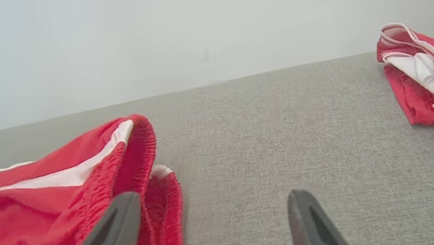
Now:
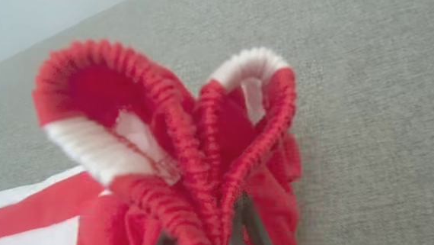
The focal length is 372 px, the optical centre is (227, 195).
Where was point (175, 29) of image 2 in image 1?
[203, 102]
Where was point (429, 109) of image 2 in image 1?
[344, 136]
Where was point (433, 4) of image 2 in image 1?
[352, 101]
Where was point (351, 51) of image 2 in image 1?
[308, 115]
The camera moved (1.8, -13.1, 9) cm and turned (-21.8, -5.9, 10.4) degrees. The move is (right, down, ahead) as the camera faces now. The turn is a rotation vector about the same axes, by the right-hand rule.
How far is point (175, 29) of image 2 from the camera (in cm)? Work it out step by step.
Same point in image 1: (203, 102)
Lens distortion: small
Without the rotation = (203, 102) rotated by (21.8, 5.9, -10.4) degrees = (207, -68)
Disparity in y = -68 − 29 = -97 px
Pixels from centre = -68 − 195 = -263 px
Depth = (focal length × move down − pixels from centre × move ahead) ÷ disparity = (372 × (-13.1) − (-263) × 9) ÷ (-97) = (-4873.2 − (-2367)) ÷ (-97) = -2506.2 ÷ (-97) = 25.8 cm
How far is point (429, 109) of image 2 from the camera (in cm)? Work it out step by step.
Same point in image 1: (344, 136)
Lens distortion: small
Without the rotation = (344, 136) rotated by (21.8, 5.9, -10.4) degrees = (382, -63)
Disparity in y = -63 − 109 = -172 px
Pixels from centre = -63 − 195 = -258 px
Depth = (focal length × move down − pixels from centre × move ahead) ÷ disparity = (372 × (-13.1) − (-258) × 9) ÷ (-172) = (-4873.2 − (-2322)) ÷ (-172) = -2551.2 ÷ (-172) = 14.8 cm
